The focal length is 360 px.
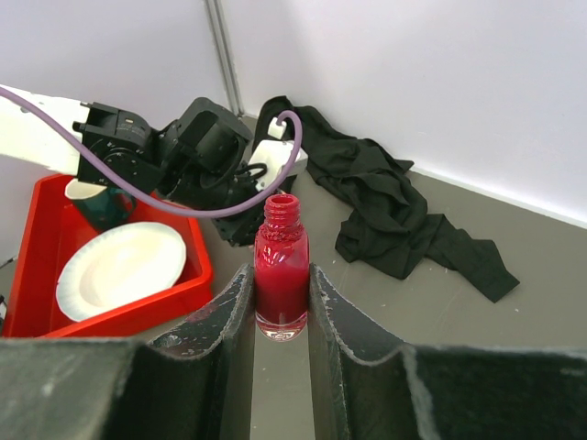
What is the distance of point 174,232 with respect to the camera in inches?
24.94

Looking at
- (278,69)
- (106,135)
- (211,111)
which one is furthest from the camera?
(278,69)

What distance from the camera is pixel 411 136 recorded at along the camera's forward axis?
75.7 cm

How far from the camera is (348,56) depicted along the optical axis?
744 millimetres

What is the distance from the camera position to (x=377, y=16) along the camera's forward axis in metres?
0.658

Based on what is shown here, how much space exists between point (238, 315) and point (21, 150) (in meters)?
0.335

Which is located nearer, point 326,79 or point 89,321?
point 89,321

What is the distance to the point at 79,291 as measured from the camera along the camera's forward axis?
1.872ft

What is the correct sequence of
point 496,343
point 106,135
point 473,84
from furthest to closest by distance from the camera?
1. point 473,84
2. point 496,343
3. point 106,135

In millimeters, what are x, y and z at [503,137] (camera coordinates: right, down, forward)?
(376, -153, 638)

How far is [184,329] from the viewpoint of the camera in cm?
8.3

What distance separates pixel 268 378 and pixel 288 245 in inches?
16.21

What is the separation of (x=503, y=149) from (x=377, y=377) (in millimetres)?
727

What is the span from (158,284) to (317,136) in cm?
48.5

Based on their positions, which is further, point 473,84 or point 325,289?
point 473,84

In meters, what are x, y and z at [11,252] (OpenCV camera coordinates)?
(-0.608, 0.063, 0.766)

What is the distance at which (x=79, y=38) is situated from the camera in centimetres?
71.0

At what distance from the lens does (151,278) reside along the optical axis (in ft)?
1.945

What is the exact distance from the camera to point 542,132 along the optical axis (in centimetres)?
59.3

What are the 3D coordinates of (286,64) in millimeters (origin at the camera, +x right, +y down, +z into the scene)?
(-16, -383, 865)

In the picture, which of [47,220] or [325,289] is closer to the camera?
[325,289]

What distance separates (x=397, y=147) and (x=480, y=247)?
304mm

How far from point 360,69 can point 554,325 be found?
0.570 m
